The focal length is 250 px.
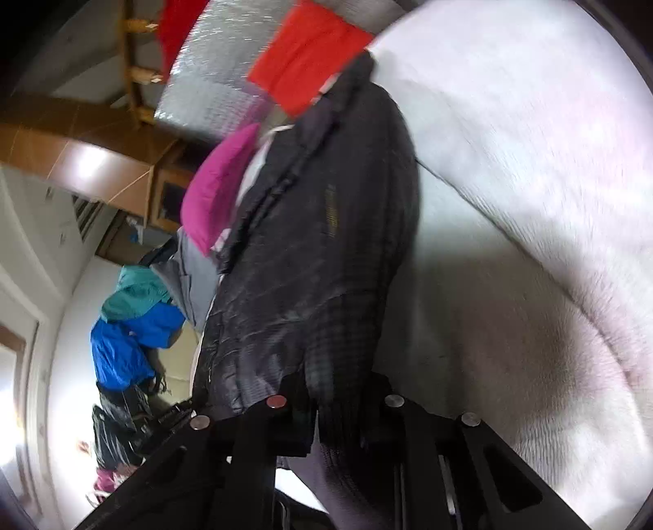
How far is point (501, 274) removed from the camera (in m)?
0.094

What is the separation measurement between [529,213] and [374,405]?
108 millimetres

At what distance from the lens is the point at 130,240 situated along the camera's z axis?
3.150 m

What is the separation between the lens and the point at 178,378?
0.680 meters

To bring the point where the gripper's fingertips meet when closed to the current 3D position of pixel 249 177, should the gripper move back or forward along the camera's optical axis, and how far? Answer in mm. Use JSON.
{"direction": "forward", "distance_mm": 498}

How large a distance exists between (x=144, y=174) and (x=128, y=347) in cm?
73.5

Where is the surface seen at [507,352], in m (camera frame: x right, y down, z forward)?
(0.073, 0.028, 0.082)

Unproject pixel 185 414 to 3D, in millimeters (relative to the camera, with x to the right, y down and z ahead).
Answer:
(-253, 226, 337)

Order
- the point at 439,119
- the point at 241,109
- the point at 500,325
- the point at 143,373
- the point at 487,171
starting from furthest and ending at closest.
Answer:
the point at 241,109, the point at 143,373, the point at 439,119, the point at 487,171, the point at 500,325

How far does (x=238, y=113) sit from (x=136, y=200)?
65.8 cm

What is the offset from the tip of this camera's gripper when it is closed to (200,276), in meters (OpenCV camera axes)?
(-0.448, -0.063, 0.645)

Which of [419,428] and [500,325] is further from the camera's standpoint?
[500,325]

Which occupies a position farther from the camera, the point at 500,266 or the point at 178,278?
the point at 178,278

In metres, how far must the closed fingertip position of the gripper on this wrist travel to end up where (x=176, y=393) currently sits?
0.806

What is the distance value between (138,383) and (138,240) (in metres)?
3.857

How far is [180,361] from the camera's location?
27.96 inches

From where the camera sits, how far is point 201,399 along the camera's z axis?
1.141 feet

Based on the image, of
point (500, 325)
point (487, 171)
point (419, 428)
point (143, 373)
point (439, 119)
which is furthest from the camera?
point (143, 373)

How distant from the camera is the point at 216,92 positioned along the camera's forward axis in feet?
2.341

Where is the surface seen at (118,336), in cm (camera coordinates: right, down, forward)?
(-75.3, 18.7, 63.6)

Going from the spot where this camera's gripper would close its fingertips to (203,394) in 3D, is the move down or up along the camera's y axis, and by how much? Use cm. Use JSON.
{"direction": "down", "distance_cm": 14.9}

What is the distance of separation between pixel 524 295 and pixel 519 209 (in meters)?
0.042

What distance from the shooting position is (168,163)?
0.826m

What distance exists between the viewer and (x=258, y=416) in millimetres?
73

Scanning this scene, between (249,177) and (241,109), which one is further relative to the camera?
(241,109)

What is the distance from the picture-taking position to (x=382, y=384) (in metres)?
0.094

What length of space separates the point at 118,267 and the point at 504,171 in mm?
4472
